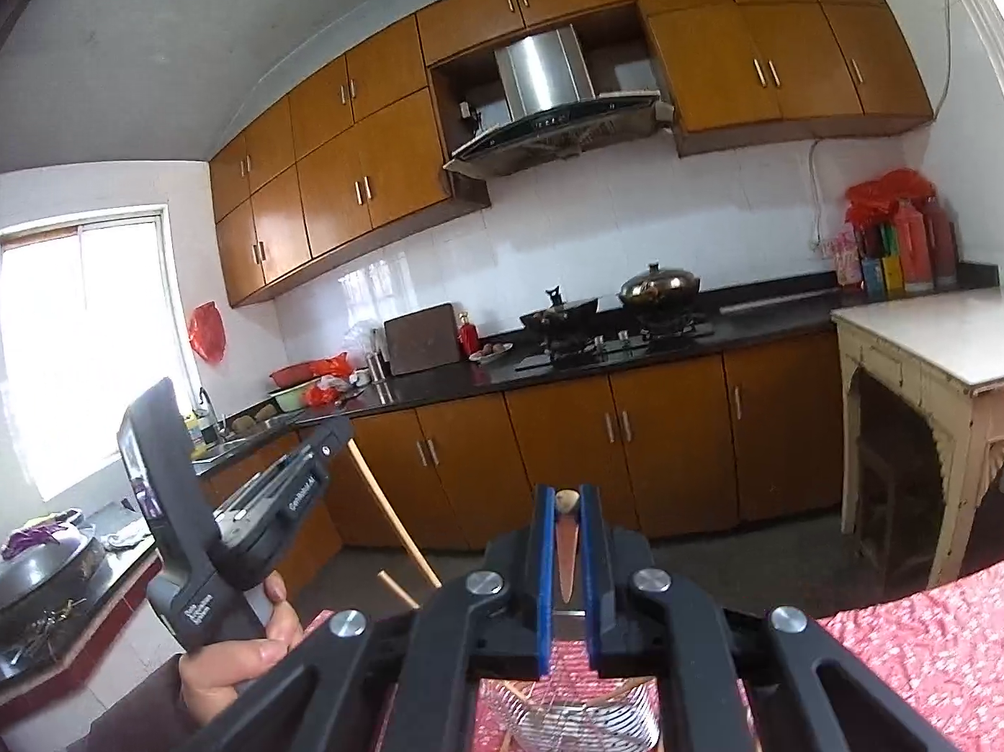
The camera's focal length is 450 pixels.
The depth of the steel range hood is 1.34 m.
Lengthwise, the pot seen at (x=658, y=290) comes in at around 0.30 m.
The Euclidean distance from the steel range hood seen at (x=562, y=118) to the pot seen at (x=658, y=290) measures 0.71 m.
